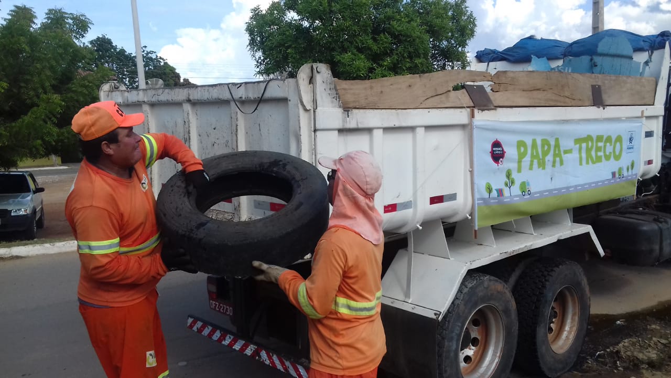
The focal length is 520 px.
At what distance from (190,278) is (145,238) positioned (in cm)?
425

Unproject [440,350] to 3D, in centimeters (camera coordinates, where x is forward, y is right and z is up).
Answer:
(322, 65, -100)

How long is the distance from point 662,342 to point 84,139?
199 inches

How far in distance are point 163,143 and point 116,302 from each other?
3.07 feet

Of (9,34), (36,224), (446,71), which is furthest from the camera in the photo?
(36,224)

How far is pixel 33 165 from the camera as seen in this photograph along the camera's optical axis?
1088 inches

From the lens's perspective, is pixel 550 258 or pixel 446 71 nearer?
pixel 446 71

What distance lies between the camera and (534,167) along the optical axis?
4.02 metres

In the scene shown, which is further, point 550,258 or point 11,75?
point 11,75

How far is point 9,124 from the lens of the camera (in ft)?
29.2

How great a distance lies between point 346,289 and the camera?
7.62 ft

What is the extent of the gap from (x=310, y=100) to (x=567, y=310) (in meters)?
3.03

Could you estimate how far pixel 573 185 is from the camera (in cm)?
441

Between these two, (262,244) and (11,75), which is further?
(11,75)

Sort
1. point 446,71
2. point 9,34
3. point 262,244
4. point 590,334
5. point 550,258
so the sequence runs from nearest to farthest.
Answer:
1. point 262,244
2. point 446,71
3. point 550,258
4. point 590,334
5. point 9,34

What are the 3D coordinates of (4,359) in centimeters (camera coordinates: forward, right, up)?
(450, -288, -148)

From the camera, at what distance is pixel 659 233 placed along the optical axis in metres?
5.39

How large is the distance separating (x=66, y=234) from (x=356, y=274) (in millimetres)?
10034

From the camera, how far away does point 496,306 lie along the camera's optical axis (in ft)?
11.7

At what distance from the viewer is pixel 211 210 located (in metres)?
3.62

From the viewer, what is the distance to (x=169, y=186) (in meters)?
2.73

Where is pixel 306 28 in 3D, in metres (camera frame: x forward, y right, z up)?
(10.34, -0.57, 3.20)

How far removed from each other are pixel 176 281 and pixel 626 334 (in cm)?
507
